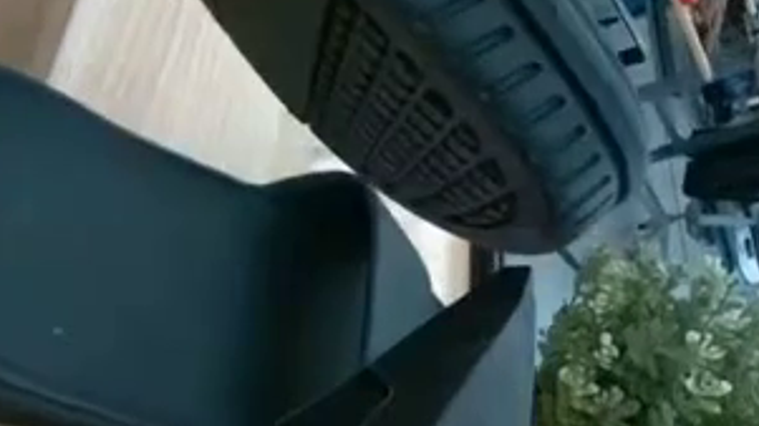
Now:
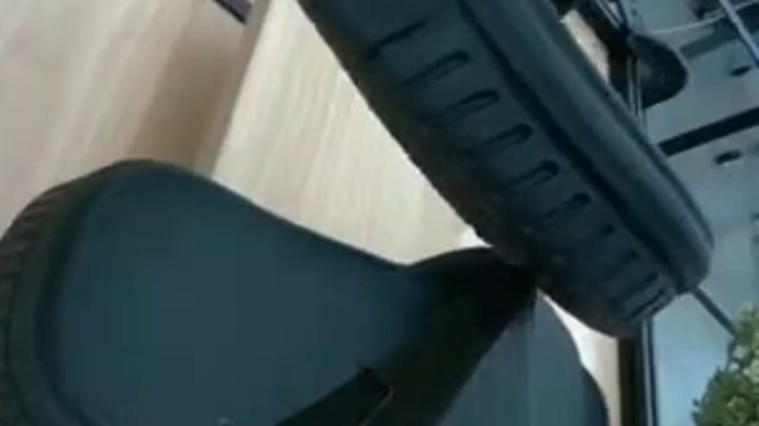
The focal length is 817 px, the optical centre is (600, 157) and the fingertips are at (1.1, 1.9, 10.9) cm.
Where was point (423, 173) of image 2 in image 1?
[295, 92]
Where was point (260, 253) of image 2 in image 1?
[107, 167]
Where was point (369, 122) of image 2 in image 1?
[220, 43]
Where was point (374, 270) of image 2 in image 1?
[225, 189]
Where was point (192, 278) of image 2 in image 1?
[27, 185]
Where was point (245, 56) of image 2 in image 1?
out of view
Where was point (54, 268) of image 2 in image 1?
out of view
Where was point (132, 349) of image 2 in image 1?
out of view
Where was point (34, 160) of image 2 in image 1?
out of view
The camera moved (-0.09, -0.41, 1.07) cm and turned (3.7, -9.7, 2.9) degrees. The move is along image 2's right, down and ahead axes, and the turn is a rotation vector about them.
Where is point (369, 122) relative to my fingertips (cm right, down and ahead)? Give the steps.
Same point in image 1: (220, 43)
Lens distortion: small
Without the rotation = (220, 43) rotated by (-3.7, 9.7, -2.9) degrees = (376, 116)
Shift in x = 376 - 369 = 7 px, too small to triangulate
Estimated depth ≈ 32.6 cm
Right of the camera = (x - centre x) × depth / focal length = (369 - 600) × 32.6 / 817 = -9.2 cm
Down from the camera = (y - centre y) × depth / focal length = (122 - 157) × 32.6 / 817 = -1.4 cm
Offset = (right, down, depth) - fingertips = (-9.2, -1.4, 32.6) - (1.1, 1.9, 10.9) = (-10.3, -3.3, 21.7) cm
Would the fingertips close on that exact spot? no
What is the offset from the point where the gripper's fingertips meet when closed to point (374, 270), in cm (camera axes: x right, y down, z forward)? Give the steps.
Same point in image 1: (225, 189)
Lens distortion: small
Without the rotation = (225, 189) rotated by (-3.7, 9.7, -2.9) degrees = (384, 253)
Shift in y = 253 - 270 = -17 px
Pixels from centre = 253 - 157 = 96 px
Depth = (focal length × move down - pixels from centre × move ahead) / shift = (817 × (-0.41) - 96 × 1.07) / (-17) = (-334.97 - 102.72) / (-17) = -437.69 / (-17) = 25.7 cm
Right of the camera = (x - centre x) × depth / focal length = (374 - 600) × 25.7 / 817 = -7.1 cm
Down from the camera = (y - centre y) × depth / focal length = (270 - 157) × 25.7 / 817 = 3.6 cm
Offset = (right, down, depth) - fingertips = (-7.1, 3.6, 25.7) - (1.1, 1.9, 10.9) = (-8.2, 1.7, 14.8) cm
Would the fingertips close on that exact spot? no
